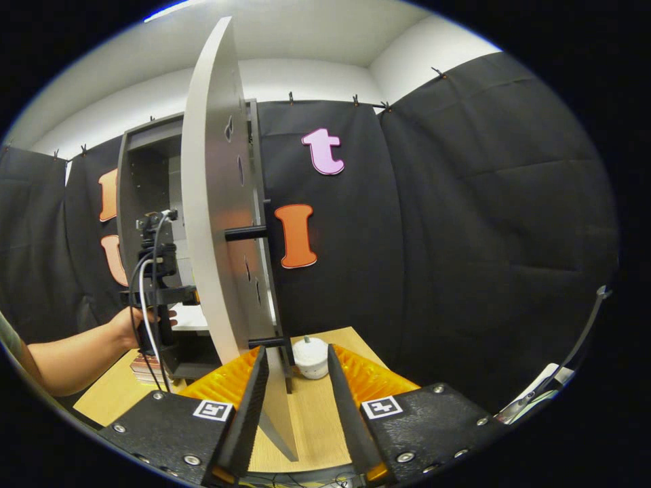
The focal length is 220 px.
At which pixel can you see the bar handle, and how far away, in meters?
(246, 232), 0.149 meters

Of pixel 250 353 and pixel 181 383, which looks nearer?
pixel 250 353

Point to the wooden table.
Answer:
(326, 421)

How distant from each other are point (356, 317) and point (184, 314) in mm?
817

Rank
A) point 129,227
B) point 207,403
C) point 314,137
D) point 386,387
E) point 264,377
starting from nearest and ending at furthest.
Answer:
point 207,403
point 386,387
point 264,377
point 129,227
point 314,137

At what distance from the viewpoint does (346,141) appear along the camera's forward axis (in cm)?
99.0

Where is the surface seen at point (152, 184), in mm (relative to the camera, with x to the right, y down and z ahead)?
(-564, -237, 526)

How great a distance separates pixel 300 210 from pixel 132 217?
2.232 ft

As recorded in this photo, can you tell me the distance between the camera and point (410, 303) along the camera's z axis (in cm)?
113.0

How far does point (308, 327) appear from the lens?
0.992 metres

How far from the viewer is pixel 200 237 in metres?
0.105

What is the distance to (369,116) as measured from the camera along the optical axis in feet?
3.345

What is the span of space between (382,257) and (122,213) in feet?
3.558

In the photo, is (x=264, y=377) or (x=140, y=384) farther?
(x=140, y=384)

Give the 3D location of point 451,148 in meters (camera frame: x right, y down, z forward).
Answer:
(0.616, -0.505, 0.813)

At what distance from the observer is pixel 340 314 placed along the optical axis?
1.030 metres

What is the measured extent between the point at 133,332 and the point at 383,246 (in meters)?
1.052

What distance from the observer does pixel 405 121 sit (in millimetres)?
975

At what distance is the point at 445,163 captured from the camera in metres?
0.866
